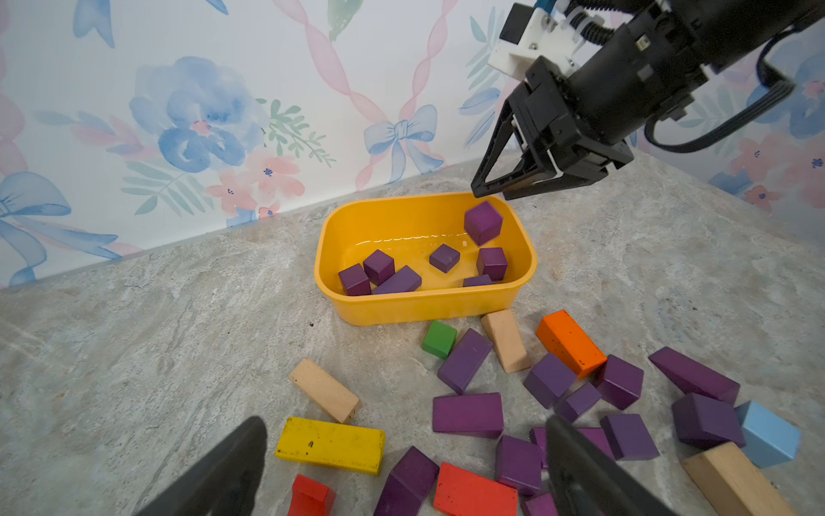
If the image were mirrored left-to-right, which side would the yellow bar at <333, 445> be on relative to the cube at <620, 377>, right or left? right
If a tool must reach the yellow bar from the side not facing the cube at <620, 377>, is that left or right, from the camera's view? left
